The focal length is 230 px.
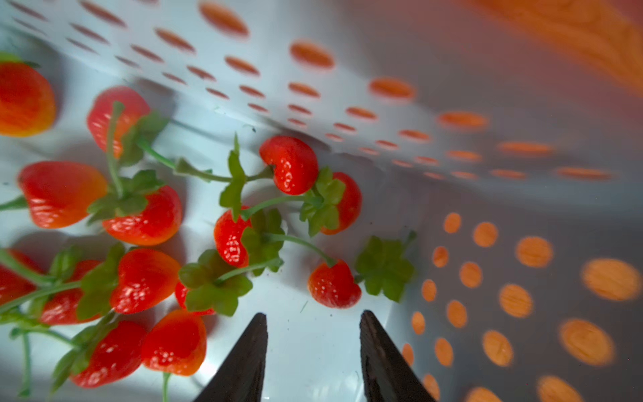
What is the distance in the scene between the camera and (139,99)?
0.303 ft

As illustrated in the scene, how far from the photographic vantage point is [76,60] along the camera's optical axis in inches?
3.63

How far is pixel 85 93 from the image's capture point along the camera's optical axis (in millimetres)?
95

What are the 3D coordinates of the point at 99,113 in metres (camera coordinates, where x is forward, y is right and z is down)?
(0.086, -0.083, -0.030)

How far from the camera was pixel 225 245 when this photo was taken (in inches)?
3.68

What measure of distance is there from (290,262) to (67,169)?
0.097 m

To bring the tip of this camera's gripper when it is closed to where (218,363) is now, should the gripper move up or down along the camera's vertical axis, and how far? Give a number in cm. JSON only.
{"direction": "down", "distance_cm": 2.7}

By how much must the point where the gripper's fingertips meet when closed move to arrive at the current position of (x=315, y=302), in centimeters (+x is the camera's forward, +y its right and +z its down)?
(1.1, -0.1, -0.5)

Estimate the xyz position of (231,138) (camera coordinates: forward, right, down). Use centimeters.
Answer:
(10.0, -3.7, -2.4)

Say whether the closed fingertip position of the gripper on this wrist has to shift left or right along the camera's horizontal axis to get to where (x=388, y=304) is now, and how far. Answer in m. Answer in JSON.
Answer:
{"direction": "right", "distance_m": 0.036}

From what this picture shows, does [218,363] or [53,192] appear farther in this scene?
[218,363]

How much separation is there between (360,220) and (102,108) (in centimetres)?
11.2

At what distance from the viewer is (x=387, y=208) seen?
105 mm

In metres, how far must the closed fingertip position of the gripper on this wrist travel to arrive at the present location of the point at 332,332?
0.020

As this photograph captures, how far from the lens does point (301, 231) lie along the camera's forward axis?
10.8 centimetres

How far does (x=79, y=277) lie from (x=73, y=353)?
0.031m

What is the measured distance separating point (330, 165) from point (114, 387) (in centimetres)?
14.6

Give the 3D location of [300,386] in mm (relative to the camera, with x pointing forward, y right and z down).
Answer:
(115, -8, 90)

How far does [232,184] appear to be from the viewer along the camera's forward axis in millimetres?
94

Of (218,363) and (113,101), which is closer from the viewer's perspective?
(113,101)

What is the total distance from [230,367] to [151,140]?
0.088 meters

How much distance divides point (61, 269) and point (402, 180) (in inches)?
5.92

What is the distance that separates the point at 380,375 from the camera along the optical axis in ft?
0.233

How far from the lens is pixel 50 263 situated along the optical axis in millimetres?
100
